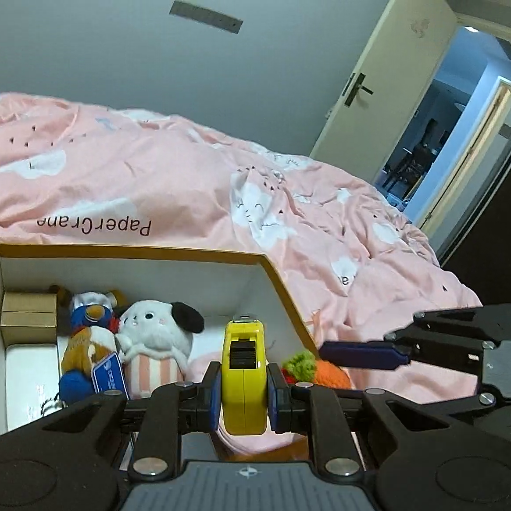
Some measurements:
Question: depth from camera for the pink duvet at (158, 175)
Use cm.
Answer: 48.5 cm

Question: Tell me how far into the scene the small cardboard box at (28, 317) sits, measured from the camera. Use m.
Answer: 0.256 m

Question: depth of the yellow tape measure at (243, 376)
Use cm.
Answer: 13.2 cm

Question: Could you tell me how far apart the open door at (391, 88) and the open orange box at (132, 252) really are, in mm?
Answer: 2314 mm

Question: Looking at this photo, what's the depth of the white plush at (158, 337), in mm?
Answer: 298 mm

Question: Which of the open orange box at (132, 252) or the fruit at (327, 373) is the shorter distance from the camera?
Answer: The fruit

